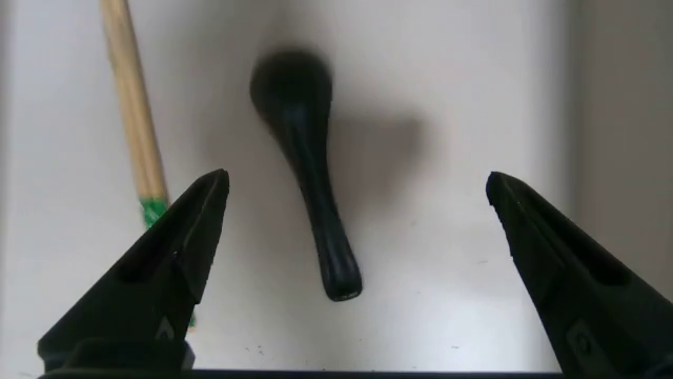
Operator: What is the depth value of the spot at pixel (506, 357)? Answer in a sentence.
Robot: It's 20.4 cm away.
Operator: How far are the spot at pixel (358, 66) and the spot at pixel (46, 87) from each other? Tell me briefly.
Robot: Best guess: 17.9 cm.
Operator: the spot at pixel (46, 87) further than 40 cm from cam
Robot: No
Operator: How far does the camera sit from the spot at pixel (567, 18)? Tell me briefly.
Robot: Close to 19.7 cm.
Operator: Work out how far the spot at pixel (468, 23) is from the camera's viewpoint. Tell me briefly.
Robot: 20.5 cm or so.
